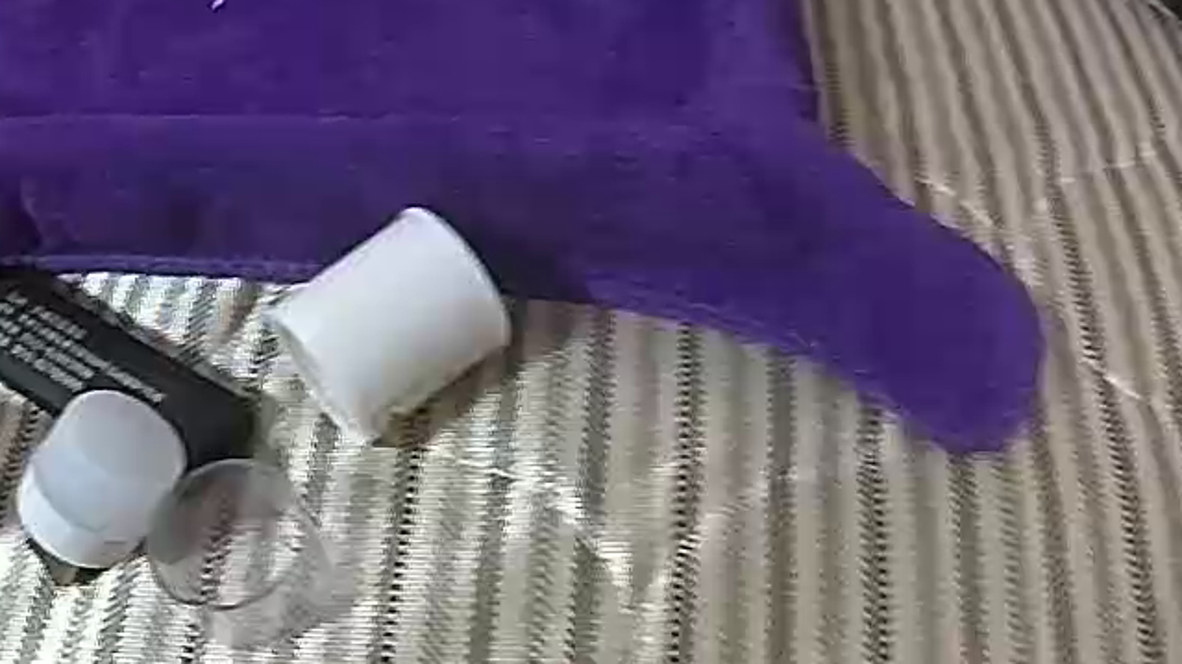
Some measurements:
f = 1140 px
**Question:** Where along the depth axis is the small white bottle @ (104, 476), counting from the camera?
**Answer:** 175 mm

**Question:** I want to know how far the black tube @ (84, 346) is from the small white bottle @ (104, 476).
**Answer:** 43 mm

**Question:** Tell me how wide the white roll @ (394, 322) is.
**Answer:** 35 mm

